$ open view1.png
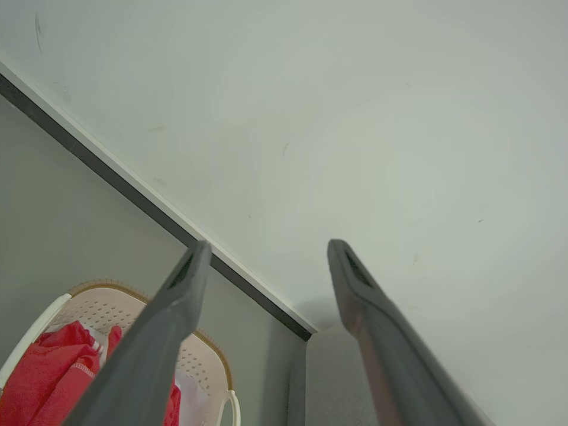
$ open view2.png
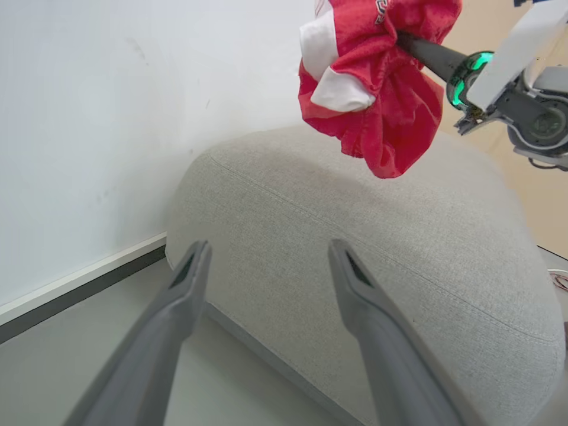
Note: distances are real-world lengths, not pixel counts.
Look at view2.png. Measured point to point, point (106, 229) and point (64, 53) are 0.282 m apart.
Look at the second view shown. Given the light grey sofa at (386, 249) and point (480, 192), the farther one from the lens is point (480, 192).
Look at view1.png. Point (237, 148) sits 0.596 m from the camera.
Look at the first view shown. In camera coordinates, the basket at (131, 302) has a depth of 0.405 m.
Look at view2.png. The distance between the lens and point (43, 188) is 0.366 m.
